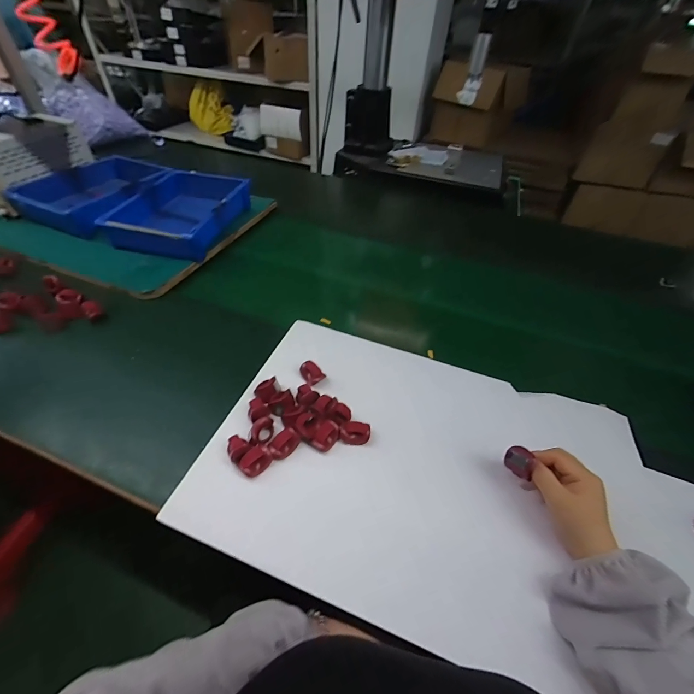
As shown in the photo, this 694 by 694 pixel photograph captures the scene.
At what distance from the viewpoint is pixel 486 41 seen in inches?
38.37

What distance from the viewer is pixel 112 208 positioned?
73.3 cm

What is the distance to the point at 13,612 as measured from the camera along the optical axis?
0.81 m

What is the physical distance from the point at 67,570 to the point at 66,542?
0.229ft

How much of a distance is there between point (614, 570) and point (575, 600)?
0.05 meters

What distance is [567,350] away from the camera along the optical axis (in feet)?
3.32

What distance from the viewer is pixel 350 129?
1.24m

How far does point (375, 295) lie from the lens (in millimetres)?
1730

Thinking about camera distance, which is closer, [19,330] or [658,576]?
[658,576]

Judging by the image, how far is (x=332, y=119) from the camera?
1190mm

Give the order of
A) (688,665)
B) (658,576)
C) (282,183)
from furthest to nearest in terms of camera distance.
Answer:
1. (282,183)
2. (658,576)
3. (688,665)

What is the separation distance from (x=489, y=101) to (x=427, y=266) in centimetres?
142.5

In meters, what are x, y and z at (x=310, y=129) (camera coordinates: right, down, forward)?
(-0.272, -1.631, 2.480)

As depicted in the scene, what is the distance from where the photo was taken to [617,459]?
1.493 ft

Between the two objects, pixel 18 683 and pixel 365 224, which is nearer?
pixel 18 683

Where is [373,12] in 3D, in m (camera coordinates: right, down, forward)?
(0.081, -1.019, 1.008)

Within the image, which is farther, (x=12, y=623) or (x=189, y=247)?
(x=12, y=623)

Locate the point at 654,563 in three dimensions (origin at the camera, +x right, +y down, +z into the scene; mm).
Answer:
(297, 209, 319)

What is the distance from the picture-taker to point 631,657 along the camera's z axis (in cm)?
28.2

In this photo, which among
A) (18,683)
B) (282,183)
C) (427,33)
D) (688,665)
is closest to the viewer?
(688,665)

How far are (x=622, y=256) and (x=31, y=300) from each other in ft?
4.30

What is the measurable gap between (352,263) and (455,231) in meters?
0.54

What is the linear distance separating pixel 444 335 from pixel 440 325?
0.05m
